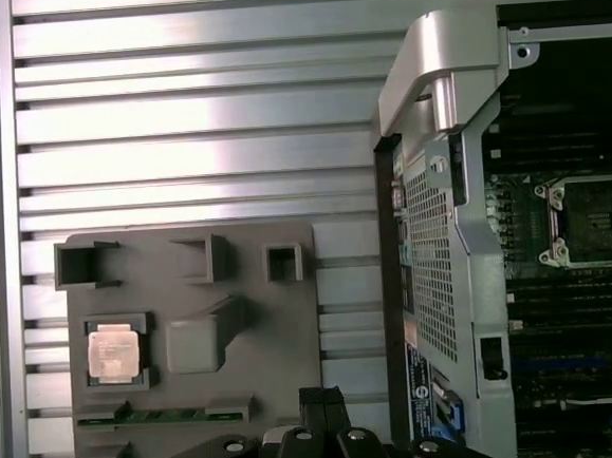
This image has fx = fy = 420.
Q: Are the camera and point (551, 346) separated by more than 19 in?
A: no
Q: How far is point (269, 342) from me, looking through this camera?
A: Depth: 35.8 cm.
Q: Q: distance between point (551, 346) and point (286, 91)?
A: 31.0 cm
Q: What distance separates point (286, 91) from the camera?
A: Close to 37.6 cm.
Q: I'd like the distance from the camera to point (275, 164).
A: Approximately 37.2 cm.
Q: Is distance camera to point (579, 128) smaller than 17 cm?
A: no
